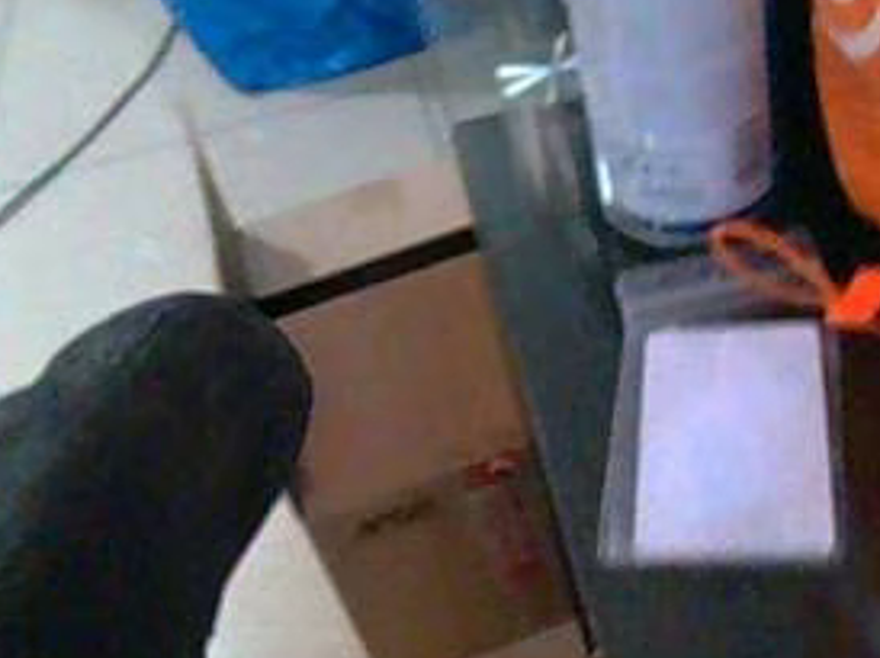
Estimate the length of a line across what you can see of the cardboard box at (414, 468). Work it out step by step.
Real size ≈ 27.5 cm
Opposite edges: (363, 290), (469, 657)
Size in pixels = sqrt((469 - 363)^2 + (657 - 290)^2) = 382 px
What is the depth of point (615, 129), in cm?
40.3
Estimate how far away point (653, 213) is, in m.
0.41
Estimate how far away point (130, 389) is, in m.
0.08
